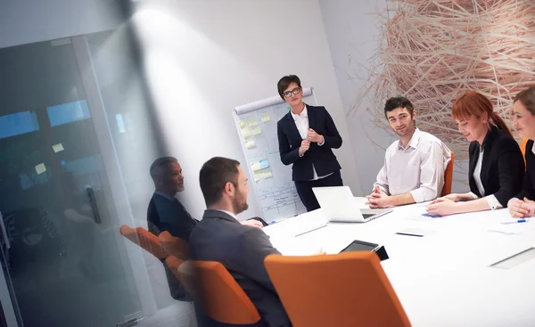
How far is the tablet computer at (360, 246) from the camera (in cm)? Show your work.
Opposite edges: (345, 247), (380, 245)
Real size parallel to the image plane ~ 13.3 cm
Size in pixels = sqrt((380 - 345)**2 + (247 - 245)**2) = 35 px
Focal length ~ 440 px
Depth = focal length * real size / size in pixels = 440 * 13.3 / 35 = 167.2 cm
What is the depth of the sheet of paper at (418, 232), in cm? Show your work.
Opposite edges: (397, 230), (434, 233)
Real size parallel to the image plane ~ 15.4 cm
Size in pixels = sqrt((434 - 397)**2 + (233 - 230)**2) = 37 px
Depth = focal length * real size / size in pixels = 440 * 15.4 / 37 = 183.1 cm
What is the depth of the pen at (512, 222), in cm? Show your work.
Opposite edges: (501, 222), (527, 220)
Real size parallel to the image plane ~ 10.1 cm
Size in pixels = sqrt((527 - 501)**2 + (222 - 220)**2) = 26 px
Depth = focal length * real size / size in pixels = 440 * 10.1 / 26 = 170.9 cm
